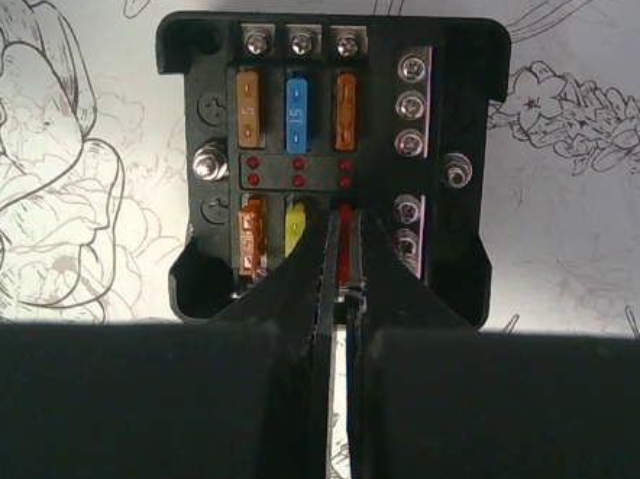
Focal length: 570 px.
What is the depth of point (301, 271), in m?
0.100
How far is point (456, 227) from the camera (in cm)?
15.8
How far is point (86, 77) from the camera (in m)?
0.178
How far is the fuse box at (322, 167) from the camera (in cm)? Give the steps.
True size ≈ 8.0 cm
Edges: (189, 165), (483, 171)
Size in pixels = sqrt((483 - 189)^2 + (171 - 165)^2) = 294 px
Depth = focal length * true size / size in pixels = 570 * 8.0 / 294 = 15.5 cm
